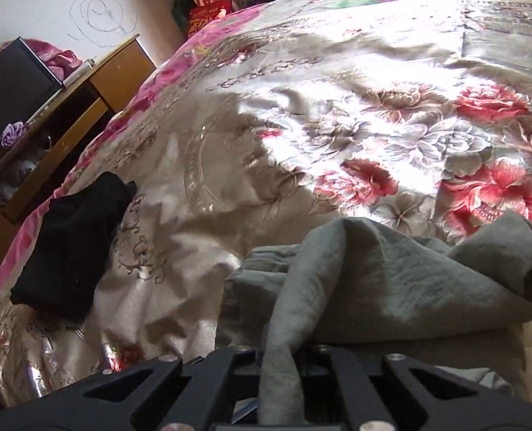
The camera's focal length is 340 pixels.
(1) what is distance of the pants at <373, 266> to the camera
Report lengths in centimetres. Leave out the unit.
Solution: 14
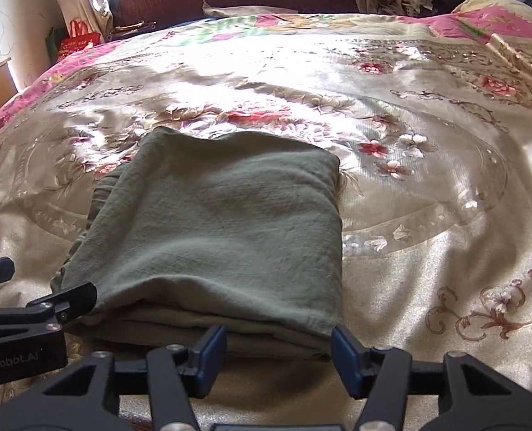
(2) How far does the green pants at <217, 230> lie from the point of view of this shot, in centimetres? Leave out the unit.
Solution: 25
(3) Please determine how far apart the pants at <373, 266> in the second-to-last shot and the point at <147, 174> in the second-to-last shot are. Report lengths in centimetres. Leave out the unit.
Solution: 45
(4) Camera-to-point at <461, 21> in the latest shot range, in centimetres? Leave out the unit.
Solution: 75
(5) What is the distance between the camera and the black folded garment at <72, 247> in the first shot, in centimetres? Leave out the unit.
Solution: 42
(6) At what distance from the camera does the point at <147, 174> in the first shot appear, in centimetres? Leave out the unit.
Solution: 52
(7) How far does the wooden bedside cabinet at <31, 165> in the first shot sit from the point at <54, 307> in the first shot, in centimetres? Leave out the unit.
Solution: 98
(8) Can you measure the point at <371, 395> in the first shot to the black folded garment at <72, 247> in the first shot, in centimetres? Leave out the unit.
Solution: 46
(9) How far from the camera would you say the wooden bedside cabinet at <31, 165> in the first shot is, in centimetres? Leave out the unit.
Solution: 107
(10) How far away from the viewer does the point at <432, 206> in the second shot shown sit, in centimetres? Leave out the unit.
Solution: 28
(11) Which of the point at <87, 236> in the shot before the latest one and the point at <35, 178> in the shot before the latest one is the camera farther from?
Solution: point at <35, 178> in the shot before the latest one
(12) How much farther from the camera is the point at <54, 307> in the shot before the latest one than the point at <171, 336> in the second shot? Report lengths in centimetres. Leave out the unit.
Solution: 20
